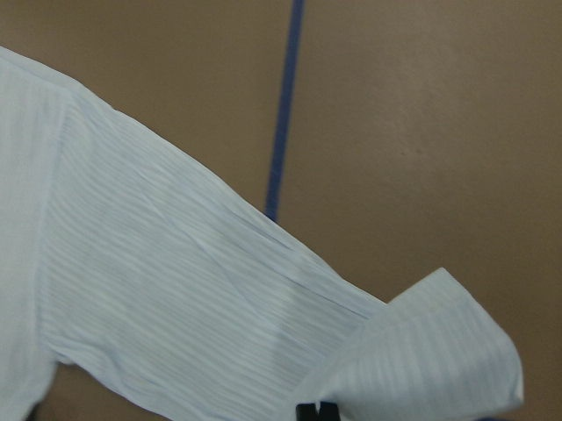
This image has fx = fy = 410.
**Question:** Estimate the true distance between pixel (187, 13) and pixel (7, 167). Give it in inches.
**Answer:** Pixel (187, 13) and pixel (7, 167) sit about 7.9 inches from each other.

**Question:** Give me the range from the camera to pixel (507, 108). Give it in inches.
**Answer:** Relative to the camera, pixel (507, 108) sits at a depth of 11.3 inches.

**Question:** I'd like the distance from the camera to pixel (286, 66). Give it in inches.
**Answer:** The camera sees pixel (286, 66) at a depth of 12.7 inches.

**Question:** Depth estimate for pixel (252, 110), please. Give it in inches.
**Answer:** Pixel (252, 110) has a depth from the camera of 12.5 inches.

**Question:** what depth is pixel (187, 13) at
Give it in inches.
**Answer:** Pixel (187, 13) has a depth from the camera of 13.7 inches.

